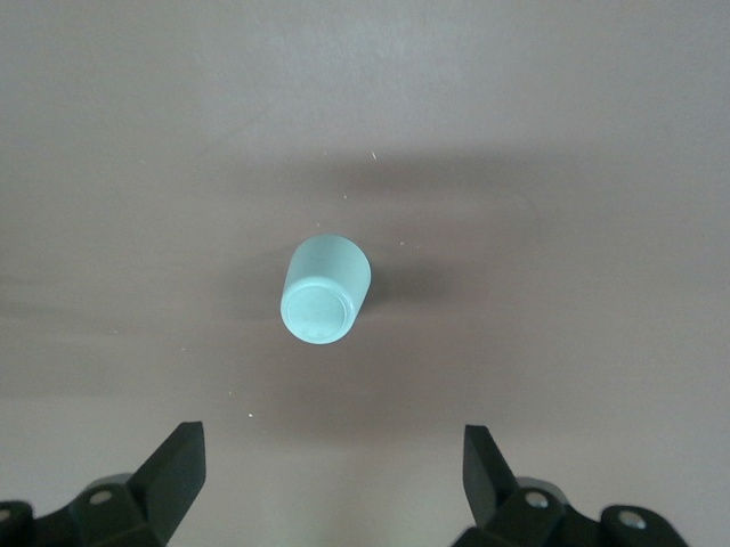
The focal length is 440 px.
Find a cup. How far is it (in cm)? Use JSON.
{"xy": [325, 288], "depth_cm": 32.2}
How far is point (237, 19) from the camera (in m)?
0.333
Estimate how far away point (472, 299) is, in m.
0.411
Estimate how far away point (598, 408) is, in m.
0.450
